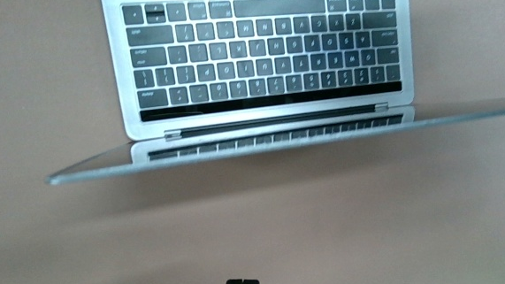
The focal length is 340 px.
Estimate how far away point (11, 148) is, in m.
0.297
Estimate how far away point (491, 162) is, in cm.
41.9
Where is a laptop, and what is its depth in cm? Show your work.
Location: (241, 42)
Edge pixels: (110, 48), (410, 48)
Apparent size = 410 - 110 = 300 px
Actual size ≈ 30.1 cm
Distance from the camera = focal length × actual size / apparent size = 340 × 30.1 / 300 = 34.1 cm
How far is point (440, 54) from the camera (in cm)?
38.2
